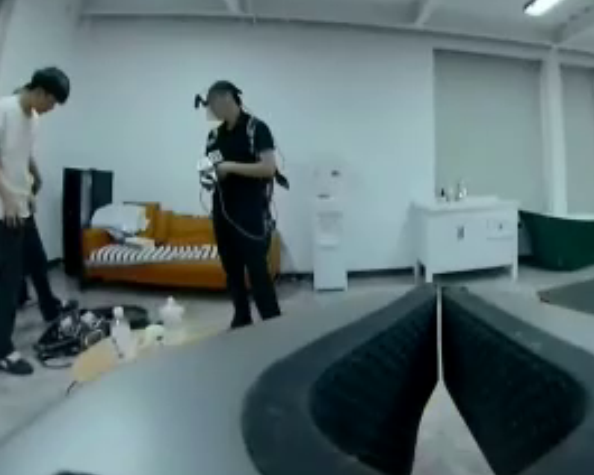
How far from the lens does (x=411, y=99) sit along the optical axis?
3.150 meters

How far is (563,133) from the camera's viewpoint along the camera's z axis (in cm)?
302.6

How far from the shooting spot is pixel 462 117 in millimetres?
3188

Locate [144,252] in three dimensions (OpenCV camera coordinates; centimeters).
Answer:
(-133.0, 16.8, 318.7)

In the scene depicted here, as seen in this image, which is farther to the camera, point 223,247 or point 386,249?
point 386,249

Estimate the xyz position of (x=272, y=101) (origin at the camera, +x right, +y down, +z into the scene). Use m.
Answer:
(-0.299, -1.301, 3.288)

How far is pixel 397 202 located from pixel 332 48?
5.731 feet

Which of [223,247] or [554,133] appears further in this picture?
[554,133]

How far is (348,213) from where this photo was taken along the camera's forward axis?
11.251 ft

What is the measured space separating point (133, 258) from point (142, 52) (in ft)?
6.668

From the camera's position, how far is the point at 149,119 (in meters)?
3.457

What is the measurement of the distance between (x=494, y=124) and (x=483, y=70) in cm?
66.0

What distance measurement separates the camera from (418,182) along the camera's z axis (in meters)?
3.314

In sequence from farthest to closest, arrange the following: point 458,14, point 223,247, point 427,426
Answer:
point 458,14 → point 223,247 → point 427,426

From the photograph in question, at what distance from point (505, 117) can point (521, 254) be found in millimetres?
1602

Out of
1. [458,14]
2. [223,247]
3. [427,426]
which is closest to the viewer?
[427,426]

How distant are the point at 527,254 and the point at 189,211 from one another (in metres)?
3.569

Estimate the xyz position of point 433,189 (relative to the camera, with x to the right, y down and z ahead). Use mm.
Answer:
(1383, -455, 3315)

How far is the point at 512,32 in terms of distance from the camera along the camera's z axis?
2.720 metres

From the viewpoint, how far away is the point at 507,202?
2909 mm

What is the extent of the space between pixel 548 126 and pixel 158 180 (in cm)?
437.8

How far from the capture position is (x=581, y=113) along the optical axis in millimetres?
3033
